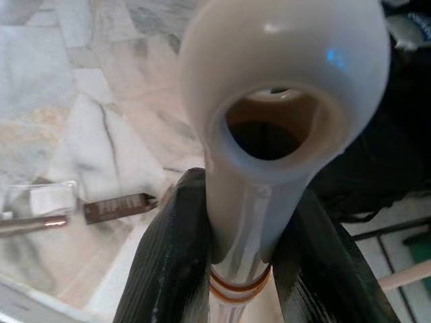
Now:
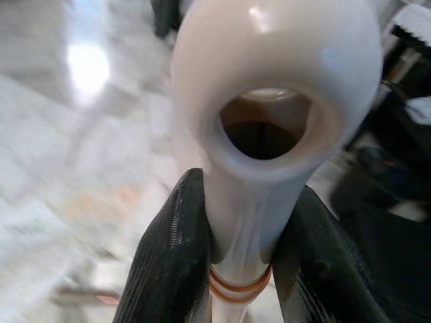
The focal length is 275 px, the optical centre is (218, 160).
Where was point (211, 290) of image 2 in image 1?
moved
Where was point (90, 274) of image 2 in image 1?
[28, 203]
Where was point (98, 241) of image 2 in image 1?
[29, 169]
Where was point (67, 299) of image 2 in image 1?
[7, 230]
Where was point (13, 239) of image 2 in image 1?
out of view
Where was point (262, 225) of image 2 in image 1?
on the gripper
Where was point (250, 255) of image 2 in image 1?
on the gripper
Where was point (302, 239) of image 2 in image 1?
on the gripper
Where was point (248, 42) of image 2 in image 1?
moved
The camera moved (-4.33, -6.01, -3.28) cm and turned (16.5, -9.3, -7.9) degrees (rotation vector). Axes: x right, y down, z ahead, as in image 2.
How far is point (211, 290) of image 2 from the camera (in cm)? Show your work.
Same point in image 1: it moved, so can't triangulate
Depth ≈ 8.9 cm
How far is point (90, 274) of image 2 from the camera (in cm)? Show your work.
Same point in image 1: (28, 203)
Lens distortion: small
Without the rotation = (28, 203) rotated by (-16.5, 9.3, 7.9) degrees = (68, 258)
Shift in x = 68 - 90 = -22 px
Pixels from centre = 68 - 218 = -150 px
Depth = (focal length × move right - pixels from centre × move ahead) / shift = (275 × (-4.33) - (-150) × (-3.28)) / (-22) = (-1190.75 - 492) / (-22) = -1682.75 / (-22) = 76.5 cm
